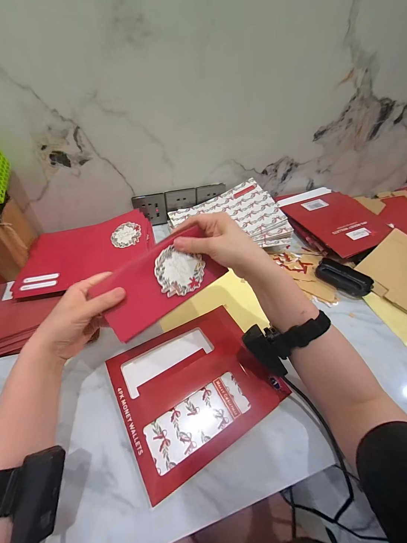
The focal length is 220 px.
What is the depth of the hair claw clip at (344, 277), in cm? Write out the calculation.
Edge pixels: (318, 265), (370, 292)
Physical span ≈ 13.3 cm
Span in the image = √((370 − 318)² + (292 − 265)²) = 59 px
Distance from the camera = focal length × physical span / span in the image = 220 × 13.3 / 59 = 49.6 cm
